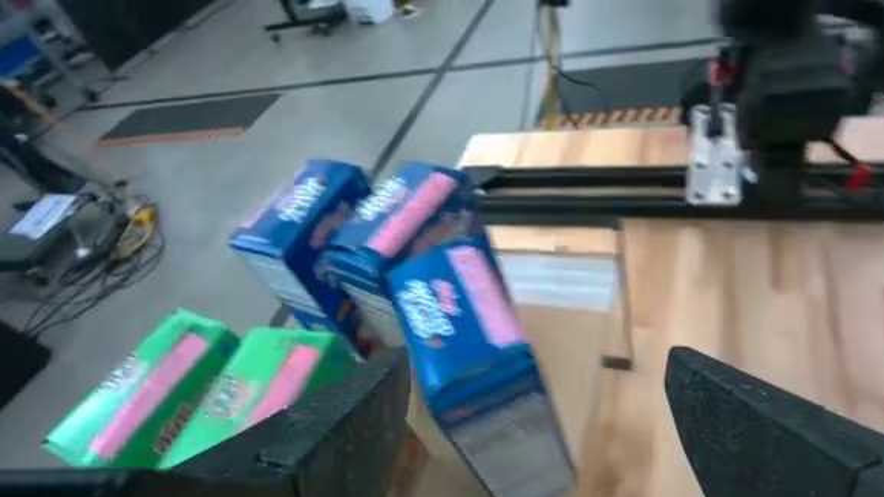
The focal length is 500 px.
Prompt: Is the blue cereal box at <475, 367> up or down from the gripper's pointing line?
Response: Down

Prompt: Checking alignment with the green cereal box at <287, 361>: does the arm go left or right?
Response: Left

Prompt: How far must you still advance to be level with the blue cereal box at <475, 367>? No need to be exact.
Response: Around 0.05m

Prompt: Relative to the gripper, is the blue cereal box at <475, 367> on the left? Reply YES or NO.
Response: YES

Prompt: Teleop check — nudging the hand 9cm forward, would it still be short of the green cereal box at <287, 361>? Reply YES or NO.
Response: NO

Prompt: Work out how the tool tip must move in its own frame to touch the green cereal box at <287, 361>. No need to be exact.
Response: 0.09m left, then 0.04m down, then 0.07m forward

